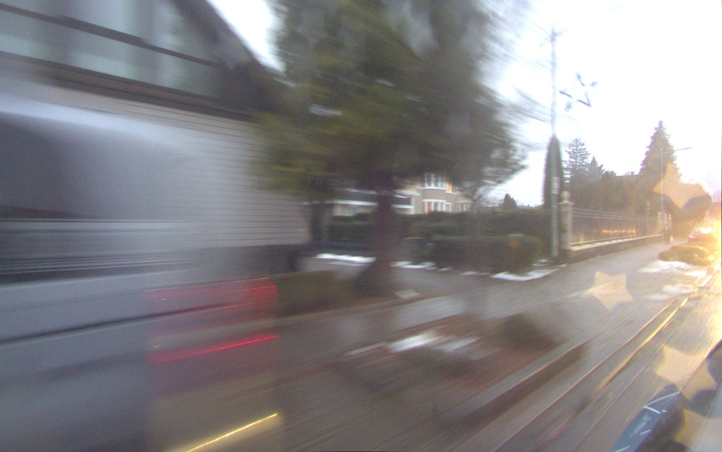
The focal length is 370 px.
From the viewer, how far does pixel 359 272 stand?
6.98 metres

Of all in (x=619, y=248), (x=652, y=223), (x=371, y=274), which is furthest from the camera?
(x=652, y=223)

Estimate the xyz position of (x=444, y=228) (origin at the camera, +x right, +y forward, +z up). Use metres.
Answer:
(3.70, 15.69, -0.29)

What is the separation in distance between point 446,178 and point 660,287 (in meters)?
6.87

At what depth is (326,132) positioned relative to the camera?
519 centimetres

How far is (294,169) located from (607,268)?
11.2m

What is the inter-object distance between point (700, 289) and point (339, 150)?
9.29 m

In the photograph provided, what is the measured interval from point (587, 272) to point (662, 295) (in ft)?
10.4

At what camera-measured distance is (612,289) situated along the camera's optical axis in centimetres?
845

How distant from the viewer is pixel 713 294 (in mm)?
8196

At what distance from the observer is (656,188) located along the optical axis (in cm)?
4677

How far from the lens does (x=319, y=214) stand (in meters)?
20.4

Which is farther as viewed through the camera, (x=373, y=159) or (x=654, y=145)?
(x=654, y=145)

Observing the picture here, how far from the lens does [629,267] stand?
1253 cm

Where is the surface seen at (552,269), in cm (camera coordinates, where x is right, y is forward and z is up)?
(614, 1169, -144)

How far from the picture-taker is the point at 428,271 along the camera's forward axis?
1123 centimetres

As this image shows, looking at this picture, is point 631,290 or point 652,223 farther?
point 652,223

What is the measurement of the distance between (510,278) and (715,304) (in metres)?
3.88

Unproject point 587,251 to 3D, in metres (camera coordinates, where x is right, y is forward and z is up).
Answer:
(9.50, 15.31, -1.16)

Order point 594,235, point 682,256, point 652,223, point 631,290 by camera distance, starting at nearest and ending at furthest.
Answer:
point 631,290 < point 682,256 < point 594,235 < point 652,223

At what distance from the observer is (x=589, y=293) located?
774cm

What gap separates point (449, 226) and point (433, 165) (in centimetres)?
1025
